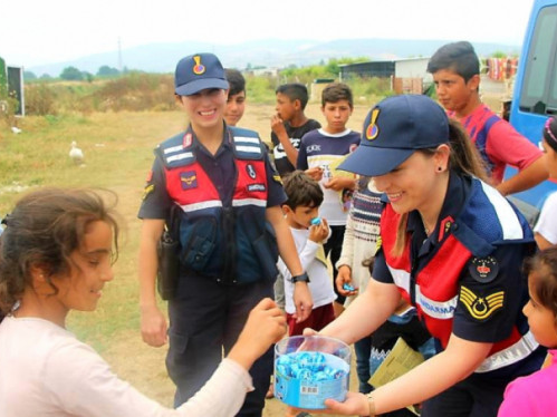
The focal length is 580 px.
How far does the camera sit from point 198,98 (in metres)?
2.76

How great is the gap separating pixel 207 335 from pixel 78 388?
1.53 m

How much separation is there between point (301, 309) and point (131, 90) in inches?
1356

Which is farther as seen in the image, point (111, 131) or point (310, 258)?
point (111, 131)

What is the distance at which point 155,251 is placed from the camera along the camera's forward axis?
9.18 ft

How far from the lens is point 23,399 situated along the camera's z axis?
138cm

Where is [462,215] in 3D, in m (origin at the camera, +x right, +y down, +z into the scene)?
(0.58, 0.02, 1.80)

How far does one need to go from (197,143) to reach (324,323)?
5.14 ft

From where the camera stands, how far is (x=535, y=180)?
10.8ft

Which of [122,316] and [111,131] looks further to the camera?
[111,131]

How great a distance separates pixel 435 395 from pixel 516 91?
349 centimetres

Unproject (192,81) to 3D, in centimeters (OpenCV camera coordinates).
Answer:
(-41, -60, 274)

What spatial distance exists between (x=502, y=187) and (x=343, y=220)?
3.94 ft

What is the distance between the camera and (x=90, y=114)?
25.0 metres

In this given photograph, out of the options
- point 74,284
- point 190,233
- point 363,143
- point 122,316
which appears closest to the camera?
point 74,284

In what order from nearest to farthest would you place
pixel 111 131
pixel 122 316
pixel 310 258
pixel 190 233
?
pixel 190 233
pixel 310 258
pixel 122 316
pixel 111 131

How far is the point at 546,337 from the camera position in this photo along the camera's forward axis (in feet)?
5.30

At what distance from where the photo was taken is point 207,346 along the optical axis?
115 inches

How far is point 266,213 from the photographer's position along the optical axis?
296 cm

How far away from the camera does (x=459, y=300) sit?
179 cm

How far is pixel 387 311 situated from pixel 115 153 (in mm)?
13234

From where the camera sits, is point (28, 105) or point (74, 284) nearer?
point (74, 284)

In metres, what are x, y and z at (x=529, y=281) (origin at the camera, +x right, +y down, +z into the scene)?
(0.73, 0.21, 1.65)
